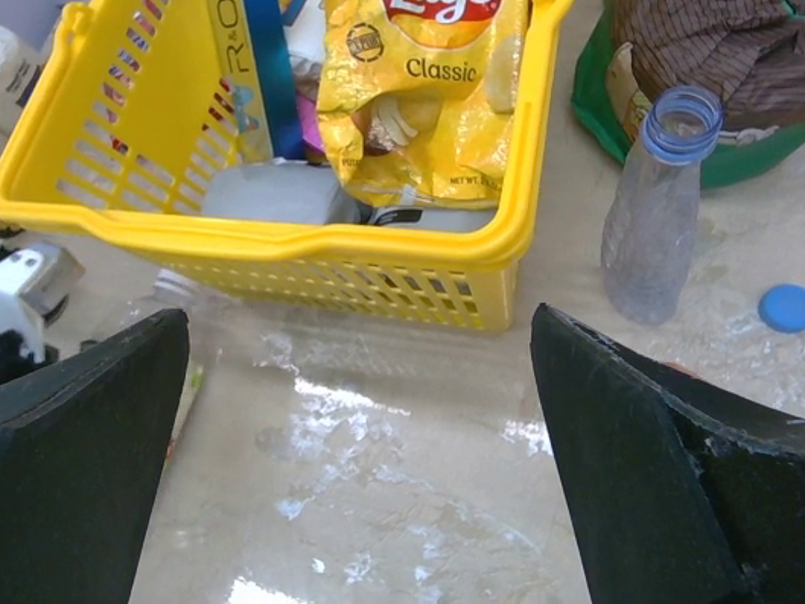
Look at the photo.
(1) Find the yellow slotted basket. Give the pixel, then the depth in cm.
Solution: (92, 216), 31.8 cm
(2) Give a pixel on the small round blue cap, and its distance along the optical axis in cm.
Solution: (787, 308), 40.3 cm
